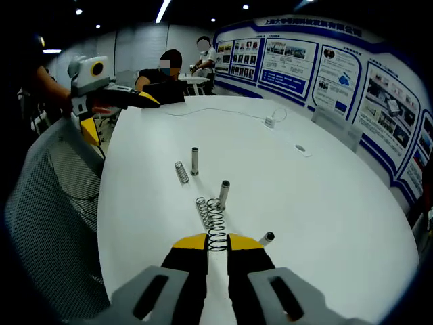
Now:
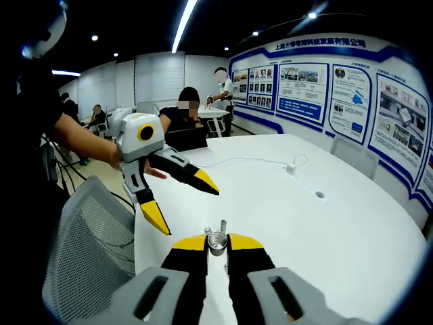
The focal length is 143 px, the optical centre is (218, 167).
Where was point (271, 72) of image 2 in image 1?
[257, 44]
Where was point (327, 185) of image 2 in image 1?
[308, 142]
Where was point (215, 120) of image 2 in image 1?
[195, 86]
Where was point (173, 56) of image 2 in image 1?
[157, 26]
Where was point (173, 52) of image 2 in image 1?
[157, 22]
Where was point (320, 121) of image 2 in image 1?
[303, 95]
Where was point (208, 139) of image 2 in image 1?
[185, 96]
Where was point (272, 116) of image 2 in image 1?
[254, 87]
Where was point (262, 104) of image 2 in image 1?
[245, 75]
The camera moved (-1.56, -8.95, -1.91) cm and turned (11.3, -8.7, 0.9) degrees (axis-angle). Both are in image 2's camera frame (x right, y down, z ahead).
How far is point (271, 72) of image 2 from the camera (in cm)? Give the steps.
Match in image 1: (257, 44)
Lens distortion: too large to triangulate
Depth: about 245.3 cm
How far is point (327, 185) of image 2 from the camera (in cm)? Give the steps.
Match in image 1: (308, 142)
Lens distortion: too large to triangulate
Depth: about 47.1 cm
